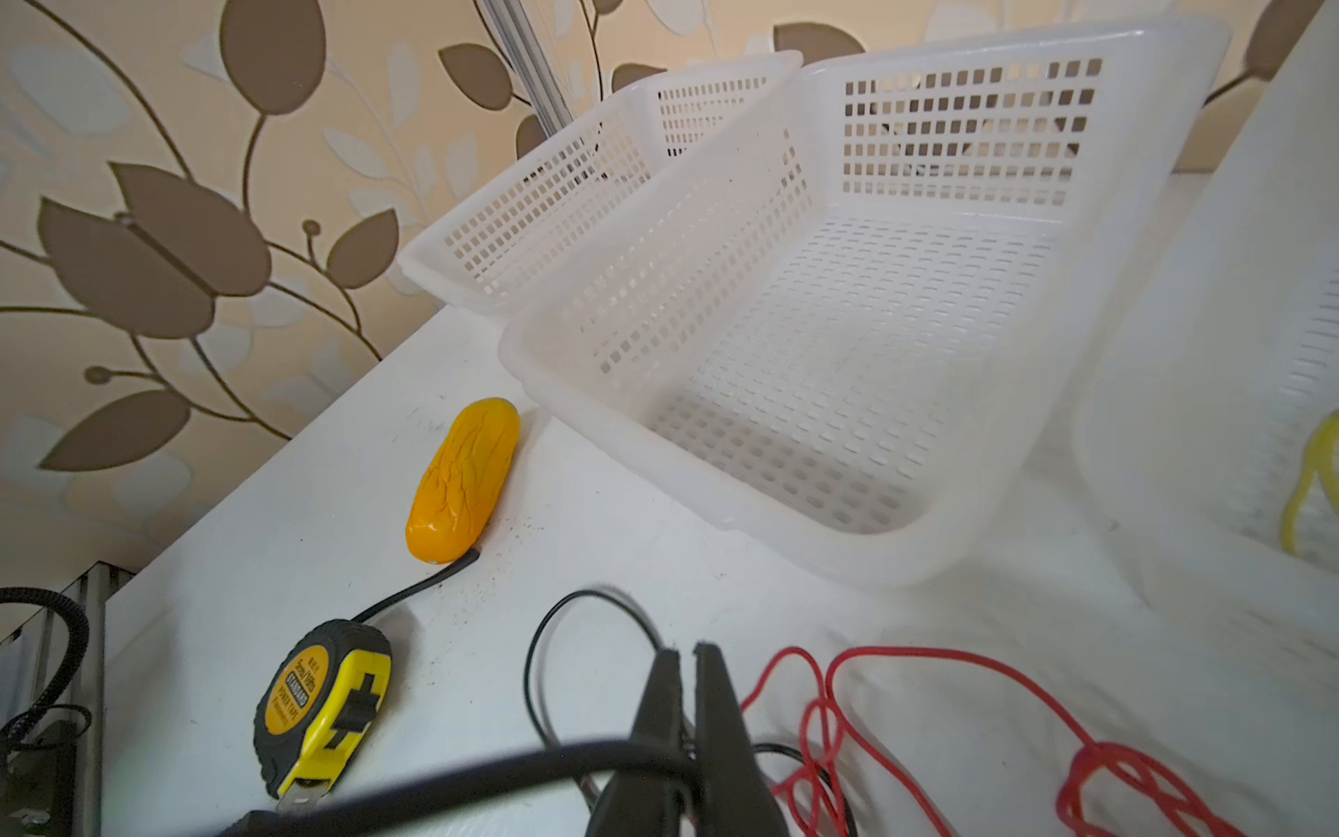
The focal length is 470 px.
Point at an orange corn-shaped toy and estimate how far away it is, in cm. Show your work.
Position in the image: (471, 463)
Endpoints: (431, 464), (498, 497)
Size in pixels = sqrt((498 - 431)**2 + (497 - 464)**2) = 75 px
Real size ~ 5.0 cm
Distance = focal length * real size / size in pixels = 470 * 5.0 / 75 = 31.3 cm
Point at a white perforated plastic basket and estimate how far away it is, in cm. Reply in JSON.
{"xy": [490, 248], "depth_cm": 50.2}
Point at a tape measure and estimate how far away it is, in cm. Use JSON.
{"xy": [318, 707], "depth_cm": 24.6}
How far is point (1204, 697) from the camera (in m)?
0.17
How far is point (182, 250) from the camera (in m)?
0.47
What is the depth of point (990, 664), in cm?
19.1
